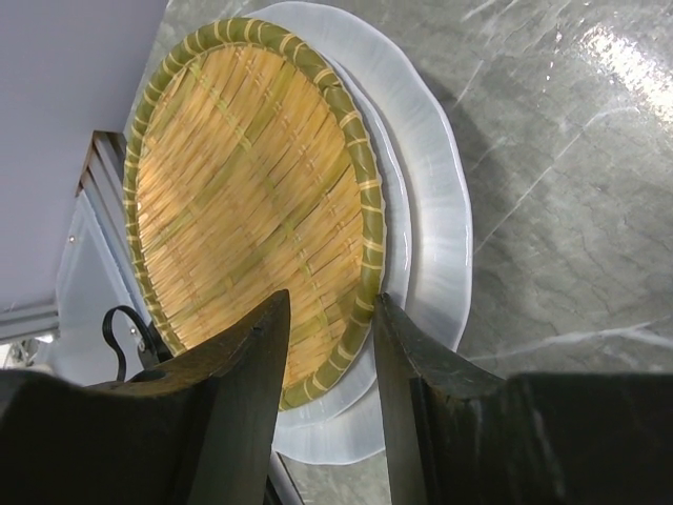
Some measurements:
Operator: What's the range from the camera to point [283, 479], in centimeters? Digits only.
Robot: 27.2
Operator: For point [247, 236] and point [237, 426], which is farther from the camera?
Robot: point [247, 236]
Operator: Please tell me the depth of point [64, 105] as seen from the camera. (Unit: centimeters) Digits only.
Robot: 36.4
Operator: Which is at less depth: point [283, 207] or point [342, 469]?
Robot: point [283, 207]
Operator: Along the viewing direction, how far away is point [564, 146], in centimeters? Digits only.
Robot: 14.7
